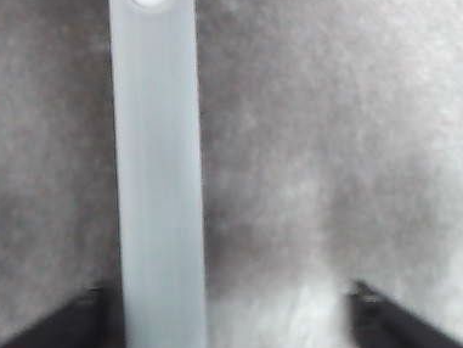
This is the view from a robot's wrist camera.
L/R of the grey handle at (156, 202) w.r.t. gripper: left
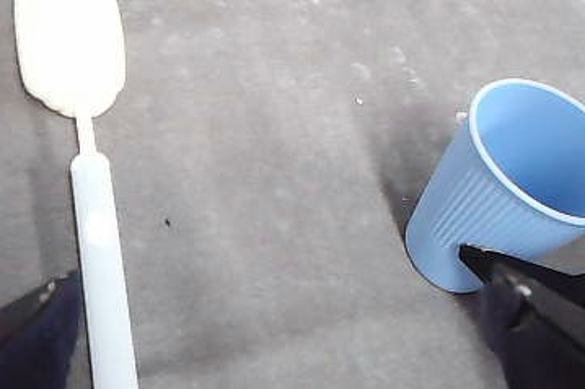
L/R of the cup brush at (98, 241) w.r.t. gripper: left
